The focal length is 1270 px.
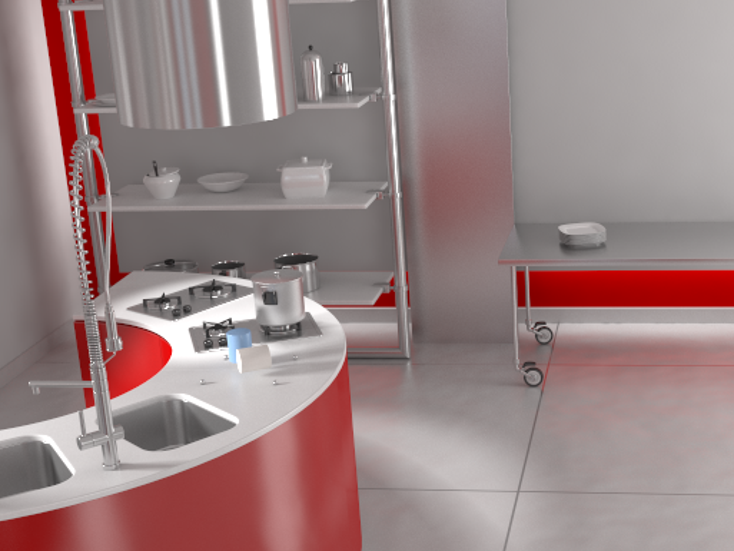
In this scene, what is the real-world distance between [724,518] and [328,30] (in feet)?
11.1

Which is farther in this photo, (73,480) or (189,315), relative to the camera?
(189,315)

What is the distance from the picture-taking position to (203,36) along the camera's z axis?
4363mm

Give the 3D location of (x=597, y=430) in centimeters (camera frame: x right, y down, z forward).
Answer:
(106, 71, 578)

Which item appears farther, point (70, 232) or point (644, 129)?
point (70, 232)

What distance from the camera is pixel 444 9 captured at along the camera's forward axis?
6569 millimetres

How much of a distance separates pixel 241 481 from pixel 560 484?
191 cm

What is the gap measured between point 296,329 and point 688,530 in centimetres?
169

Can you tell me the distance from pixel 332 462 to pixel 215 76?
1367 millimetres

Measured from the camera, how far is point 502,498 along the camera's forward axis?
5194 millimetres

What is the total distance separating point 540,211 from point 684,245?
3.06 feet

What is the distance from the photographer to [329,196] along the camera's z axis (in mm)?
6641

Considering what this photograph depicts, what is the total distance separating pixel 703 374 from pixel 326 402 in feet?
9.33

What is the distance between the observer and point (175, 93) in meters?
4.42

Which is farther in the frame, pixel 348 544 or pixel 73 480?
pixel 348 544

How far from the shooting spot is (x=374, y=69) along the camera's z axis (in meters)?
6.81

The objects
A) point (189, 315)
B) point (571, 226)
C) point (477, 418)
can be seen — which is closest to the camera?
point (189, 315)

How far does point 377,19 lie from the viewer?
6.40 metres

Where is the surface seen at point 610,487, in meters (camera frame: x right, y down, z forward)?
(1.01, 0.88, 5.21)

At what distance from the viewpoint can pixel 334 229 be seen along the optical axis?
7.12m

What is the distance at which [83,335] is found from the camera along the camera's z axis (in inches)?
201

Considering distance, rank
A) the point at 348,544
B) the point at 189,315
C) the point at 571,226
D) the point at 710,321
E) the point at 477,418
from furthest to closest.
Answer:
the point at 710,321 > the point at 571,226 > the point at 477,418 > the point at 189,315 > the point at 348,544

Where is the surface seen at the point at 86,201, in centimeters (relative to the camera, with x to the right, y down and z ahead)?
(-149, -40, 702)
